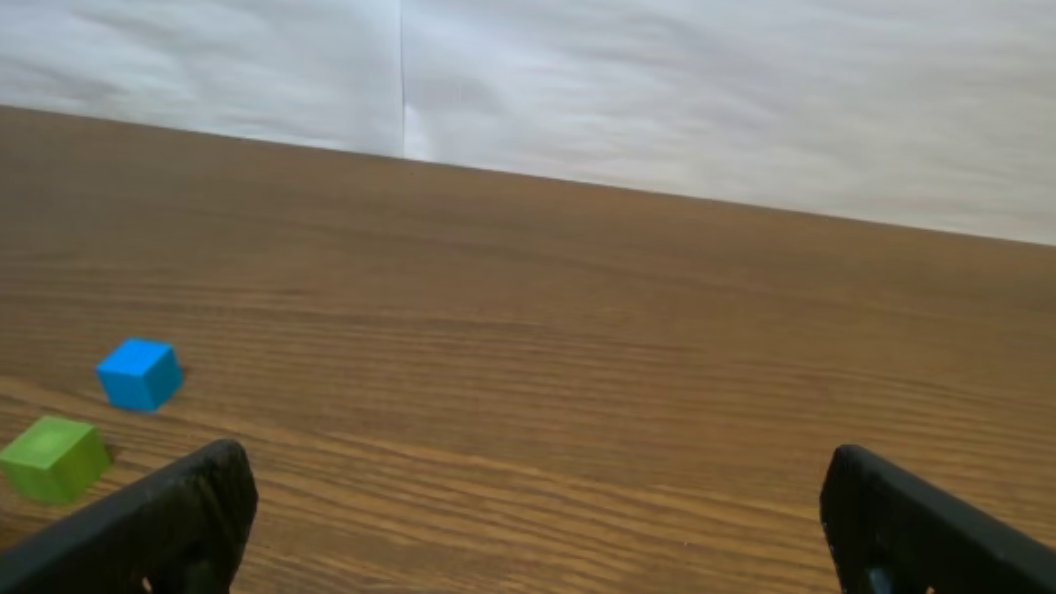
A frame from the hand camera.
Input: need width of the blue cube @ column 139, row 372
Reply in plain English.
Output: A grasp on the blue cube @ column 139, row 372 requires a jaw opening of about 41mm.
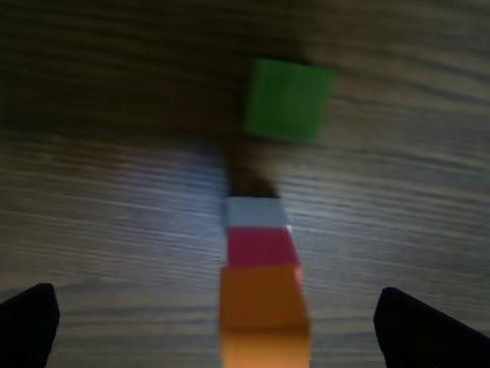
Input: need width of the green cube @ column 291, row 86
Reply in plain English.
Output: A grasp on the green cube @ column 291, row 86 requires a jaw opening of about 27mm.
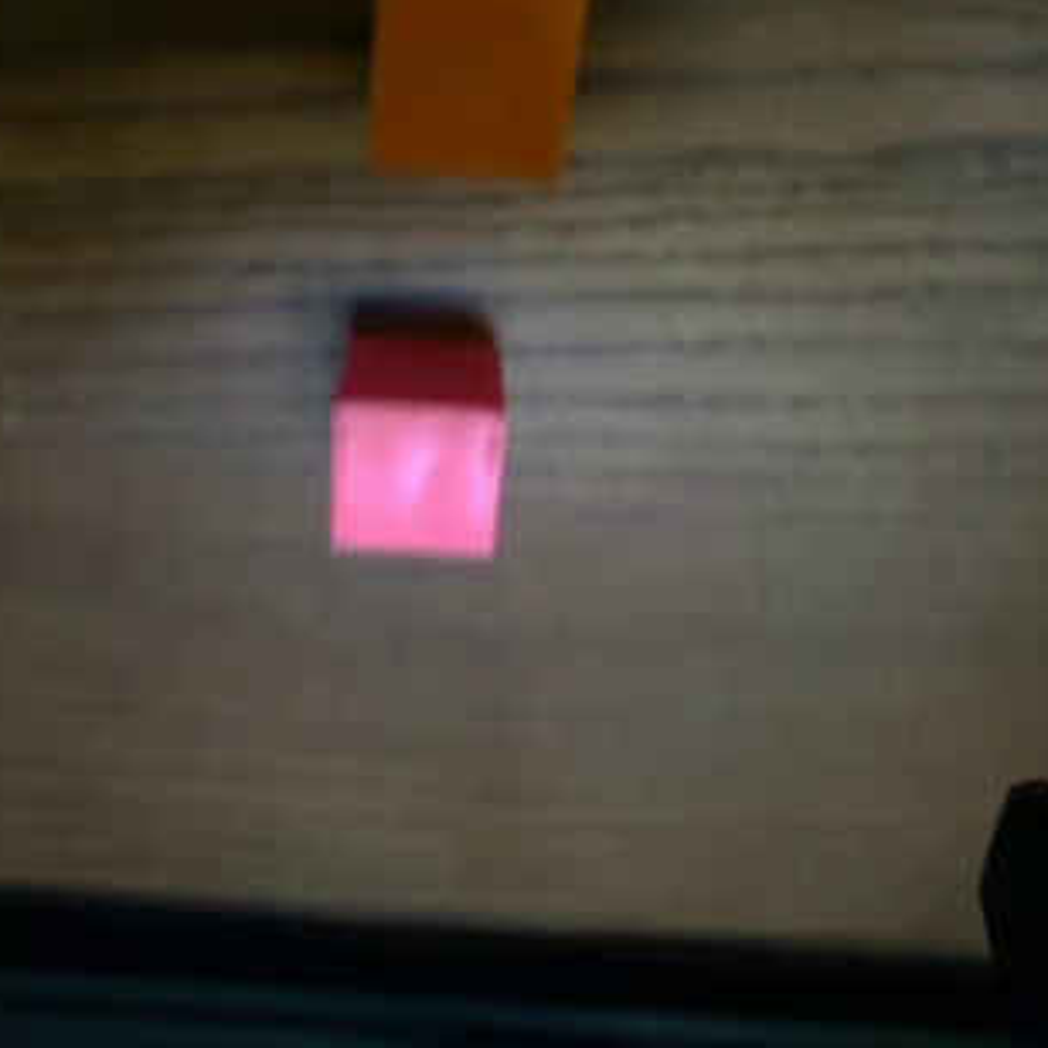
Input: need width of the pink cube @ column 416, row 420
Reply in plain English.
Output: A grasp on the pink cube @ column 416, row 420 requires a jaw opening of about 24mm.
